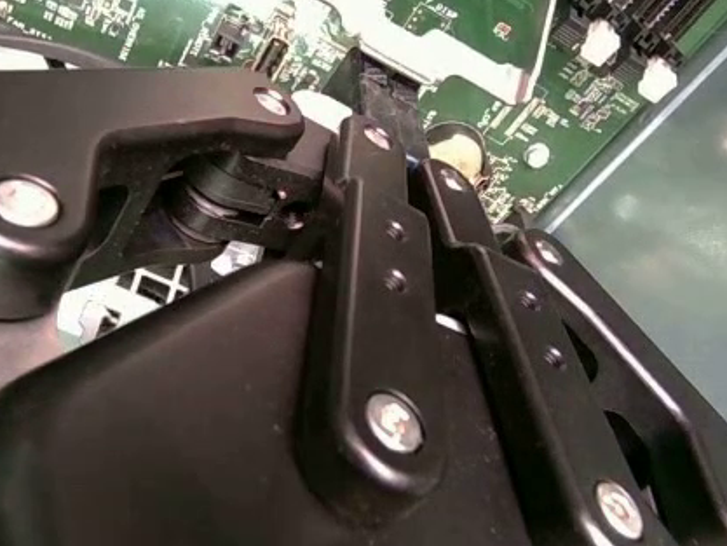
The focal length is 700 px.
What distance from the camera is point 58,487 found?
2.12 inches

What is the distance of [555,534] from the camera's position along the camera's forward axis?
7.5 centimetres

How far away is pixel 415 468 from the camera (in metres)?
0.07

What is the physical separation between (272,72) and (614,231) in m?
0.11

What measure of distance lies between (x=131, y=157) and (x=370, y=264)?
0.04 metres

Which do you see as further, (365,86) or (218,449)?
(365,86)

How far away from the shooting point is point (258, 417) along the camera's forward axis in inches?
2.79

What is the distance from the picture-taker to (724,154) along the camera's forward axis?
0.589 feet

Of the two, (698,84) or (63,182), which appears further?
(698,84)

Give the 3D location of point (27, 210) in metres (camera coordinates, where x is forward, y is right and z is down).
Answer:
(0.071, -0.036, -0.007)

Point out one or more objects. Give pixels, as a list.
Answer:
- thin wire locking lever (550, 9)

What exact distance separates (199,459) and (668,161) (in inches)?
6.85

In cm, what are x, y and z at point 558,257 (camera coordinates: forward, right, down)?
(13.6, 3.8, -0.3)

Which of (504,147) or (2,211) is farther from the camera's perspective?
(504,147)

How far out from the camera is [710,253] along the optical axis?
206mm

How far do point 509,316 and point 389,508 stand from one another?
0.04m

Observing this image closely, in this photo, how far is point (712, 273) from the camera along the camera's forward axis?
212 millimetres

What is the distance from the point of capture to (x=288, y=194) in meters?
0.12
